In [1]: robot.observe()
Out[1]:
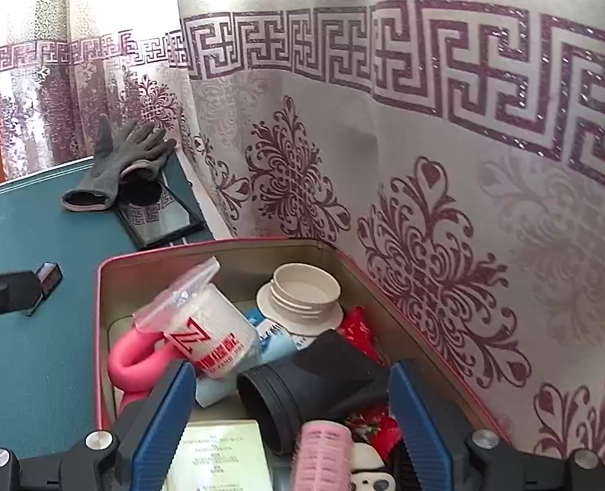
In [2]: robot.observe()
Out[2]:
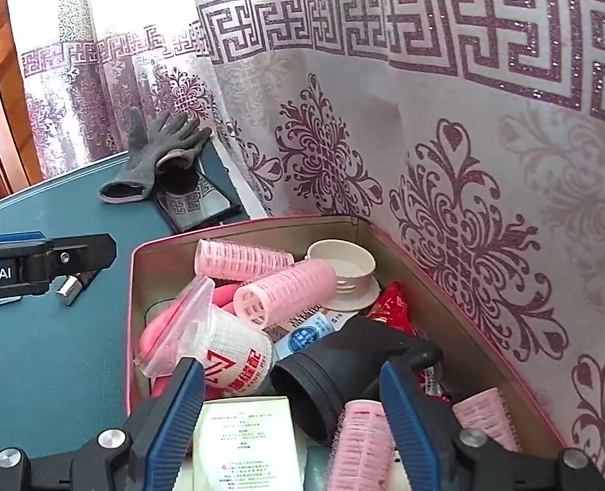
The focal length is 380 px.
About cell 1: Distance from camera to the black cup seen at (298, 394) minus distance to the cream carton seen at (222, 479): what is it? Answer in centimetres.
4.2

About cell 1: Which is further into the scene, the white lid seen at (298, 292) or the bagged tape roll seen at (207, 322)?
white lid

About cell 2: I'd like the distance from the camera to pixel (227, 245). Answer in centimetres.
25.7

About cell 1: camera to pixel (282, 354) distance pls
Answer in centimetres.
20.9

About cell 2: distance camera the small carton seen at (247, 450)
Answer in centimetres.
13.7

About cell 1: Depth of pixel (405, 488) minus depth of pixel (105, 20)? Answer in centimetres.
-35.4

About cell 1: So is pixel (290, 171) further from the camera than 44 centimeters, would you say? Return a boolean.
False

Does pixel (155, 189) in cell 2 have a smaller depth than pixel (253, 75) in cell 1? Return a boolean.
False

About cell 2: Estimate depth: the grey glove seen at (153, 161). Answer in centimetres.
46.1

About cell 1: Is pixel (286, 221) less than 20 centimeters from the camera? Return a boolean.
False

